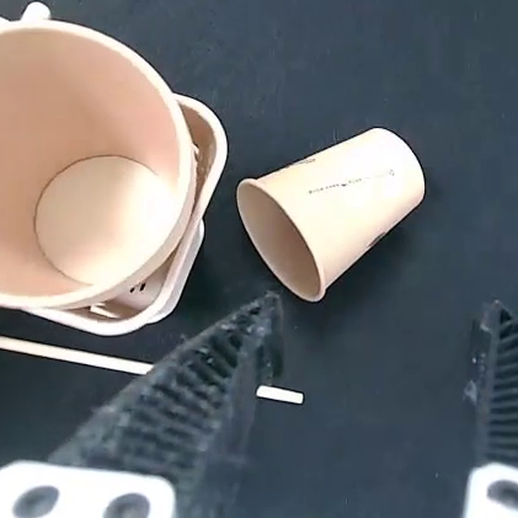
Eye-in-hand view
Which direction, right or left, would you tug the stick at pixel column 35, row 348 to get it farther from the middle of the image?
left
Suppose the paper cup at pixel column 319, row 212 gets carried past the stick at pixel column 35, row 348 to its far side. Would it go left or right across the image?
left
